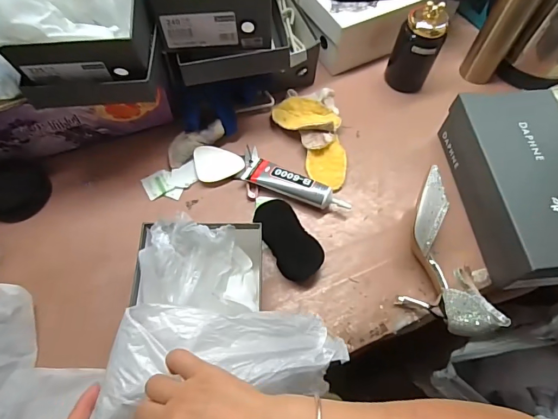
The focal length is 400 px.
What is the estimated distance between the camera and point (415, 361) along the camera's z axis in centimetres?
88.8

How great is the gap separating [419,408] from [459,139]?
0.477 m

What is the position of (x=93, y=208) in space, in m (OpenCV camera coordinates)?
(-0.318, -0.001, 0.687)

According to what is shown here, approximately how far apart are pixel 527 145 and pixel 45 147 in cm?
74.0

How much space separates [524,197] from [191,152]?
0.506 m

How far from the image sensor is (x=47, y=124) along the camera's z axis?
60.2 centimetres

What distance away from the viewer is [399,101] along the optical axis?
30.10 inches

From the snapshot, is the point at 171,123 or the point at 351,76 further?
the point at 351,76

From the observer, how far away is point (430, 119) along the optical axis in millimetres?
743

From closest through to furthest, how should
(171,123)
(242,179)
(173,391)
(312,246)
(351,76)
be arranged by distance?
(173,391), (312,246), (242,179), (171,123), (351,76)

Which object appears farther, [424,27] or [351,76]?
[351,76]

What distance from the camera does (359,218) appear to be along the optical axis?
63.9cm

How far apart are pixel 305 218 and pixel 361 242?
94 mm

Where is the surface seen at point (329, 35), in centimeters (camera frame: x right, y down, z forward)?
(9.2, -32.0, 73.8)

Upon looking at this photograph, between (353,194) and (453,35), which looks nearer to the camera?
(353,194)

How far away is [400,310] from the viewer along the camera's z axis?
1.887 ft

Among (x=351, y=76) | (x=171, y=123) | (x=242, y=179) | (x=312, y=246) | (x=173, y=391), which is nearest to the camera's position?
(x=173, y=391)

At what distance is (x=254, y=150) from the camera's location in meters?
0.683

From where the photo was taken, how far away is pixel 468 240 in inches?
24.78

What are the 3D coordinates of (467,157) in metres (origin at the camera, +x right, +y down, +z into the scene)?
(0.296, -0.082, 0.629)

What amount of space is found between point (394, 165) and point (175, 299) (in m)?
0.420

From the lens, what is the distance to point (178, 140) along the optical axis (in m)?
0.669

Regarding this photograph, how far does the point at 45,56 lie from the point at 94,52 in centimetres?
6.3
